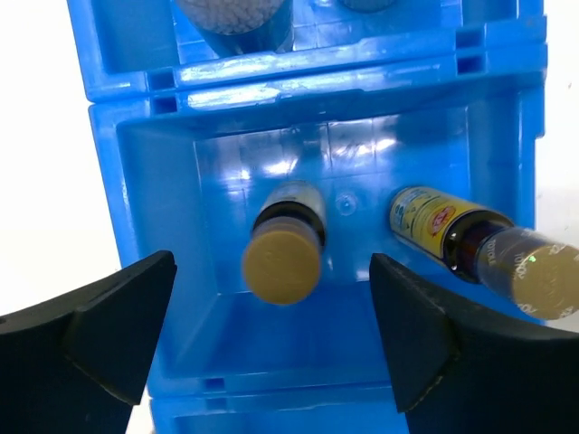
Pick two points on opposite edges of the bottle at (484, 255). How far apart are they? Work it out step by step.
Actual size ≈ 3.3 cm
Edges: (472, 282), (503, 216)
Apparent size = √((503 − 472)² + (282 − 216)²) = 73 px
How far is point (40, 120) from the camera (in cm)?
27.6
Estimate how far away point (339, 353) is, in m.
0.191
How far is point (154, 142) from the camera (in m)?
0.200
